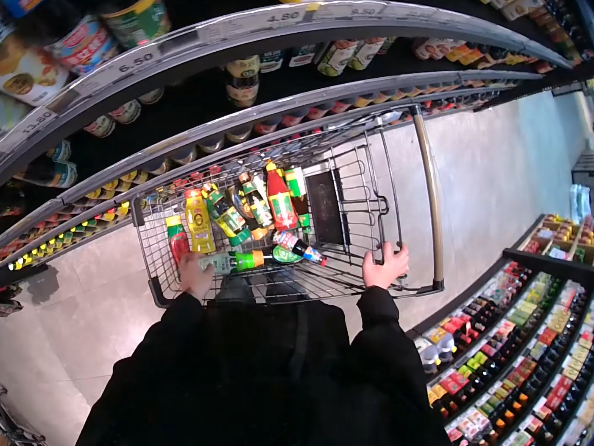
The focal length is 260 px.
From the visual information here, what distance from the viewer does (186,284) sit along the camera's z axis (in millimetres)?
529

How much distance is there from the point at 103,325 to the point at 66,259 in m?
0.48

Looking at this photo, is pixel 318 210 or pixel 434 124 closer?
pixel 318 210

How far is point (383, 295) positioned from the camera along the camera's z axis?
54.8 centimetres

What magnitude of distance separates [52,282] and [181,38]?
1805 mm

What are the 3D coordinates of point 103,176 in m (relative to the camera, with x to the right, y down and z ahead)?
(-0.407, -0.102, 0.438)

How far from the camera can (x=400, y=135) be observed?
1.44m

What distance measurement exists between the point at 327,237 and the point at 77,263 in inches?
56.82

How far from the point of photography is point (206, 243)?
2.792ft

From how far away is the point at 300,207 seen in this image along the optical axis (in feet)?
2.95

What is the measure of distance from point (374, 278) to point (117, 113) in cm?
65.5

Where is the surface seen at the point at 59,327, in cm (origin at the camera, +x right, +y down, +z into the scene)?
(-148.7, 69.3, 104.3)

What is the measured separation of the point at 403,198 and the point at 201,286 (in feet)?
4.79

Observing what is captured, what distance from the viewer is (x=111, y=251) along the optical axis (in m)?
1.17

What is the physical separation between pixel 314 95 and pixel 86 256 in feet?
4.85

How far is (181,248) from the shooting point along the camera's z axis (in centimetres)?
80.5

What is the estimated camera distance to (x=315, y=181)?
0.82m

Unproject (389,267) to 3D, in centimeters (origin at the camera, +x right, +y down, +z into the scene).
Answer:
(21.8, 10.1, 57.6)

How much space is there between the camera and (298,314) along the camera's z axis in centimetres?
56.2
